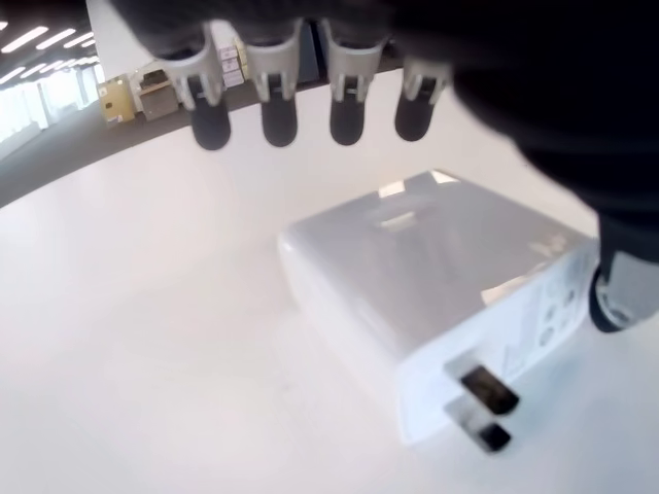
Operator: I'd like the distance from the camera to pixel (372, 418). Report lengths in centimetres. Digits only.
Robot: 9.7
